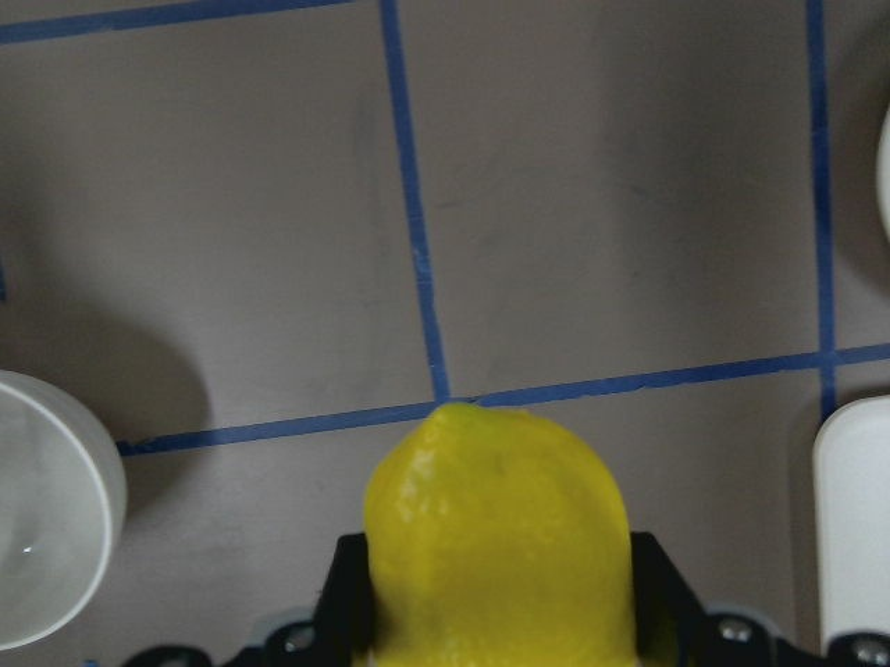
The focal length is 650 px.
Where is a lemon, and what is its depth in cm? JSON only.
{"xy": [498, 535], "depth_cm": 12.7}
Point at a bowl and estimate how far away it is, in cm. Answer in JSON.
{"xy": [63, 482], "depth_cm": 39.2}
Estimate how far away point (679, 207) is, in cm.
37.5
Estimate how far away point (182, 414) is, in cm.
38.7
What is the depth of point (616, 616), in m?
0.13
